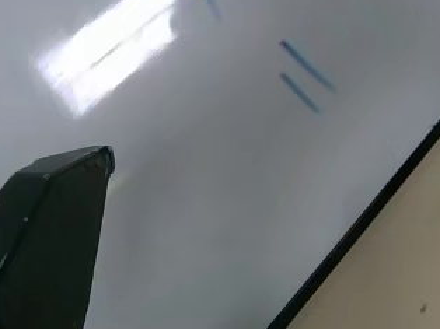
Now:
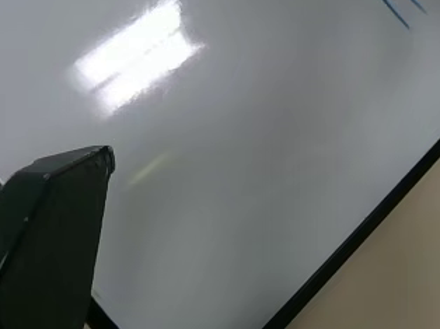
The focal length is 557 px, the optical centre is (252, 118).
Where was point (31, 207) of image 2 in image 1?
on the gripper
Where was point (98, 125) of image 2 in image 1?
out of view
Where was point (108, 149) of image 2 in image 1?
on the gripper
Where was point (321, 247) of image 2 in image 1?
out of view
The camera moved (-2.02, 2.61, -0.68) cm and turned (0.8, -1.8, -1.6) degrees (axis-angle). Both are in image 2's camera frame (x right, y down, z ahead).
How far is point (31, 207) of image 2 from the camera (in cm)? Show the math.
Match in image 1: it moves with the camera, so can't triangulate
Estimated depth ≈ 7.0 cm
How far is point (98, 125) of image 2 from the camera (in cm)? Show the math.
Match in image 1: out of view, so can't triangulate
Estimated depth ≈ 14.6 cm
